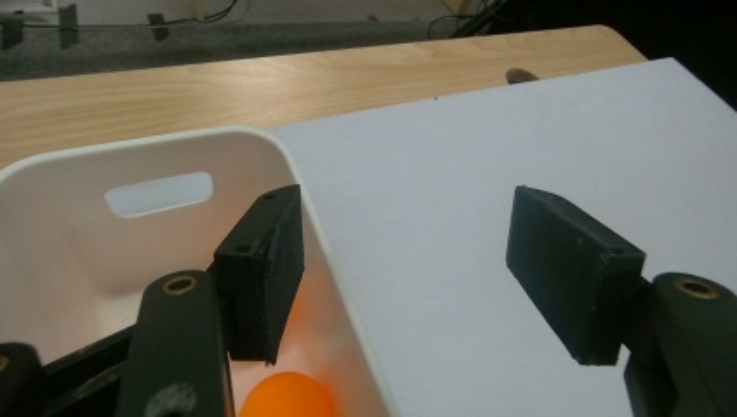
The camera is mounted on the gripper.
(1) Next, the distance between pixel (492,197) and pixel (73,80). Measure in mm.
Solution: Roughly 336 millimetres
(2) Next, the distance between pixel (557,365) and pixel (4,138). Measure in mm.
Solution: Roughly 388 millimetres
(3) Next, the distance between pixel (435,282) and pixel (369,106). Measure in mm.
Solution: Roughly 181 millimetres
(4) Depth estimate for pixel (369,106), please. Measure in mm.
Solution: Roughly 349 millimetres
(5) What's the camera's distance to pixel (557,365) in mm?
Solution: Roughly 234 millimetres
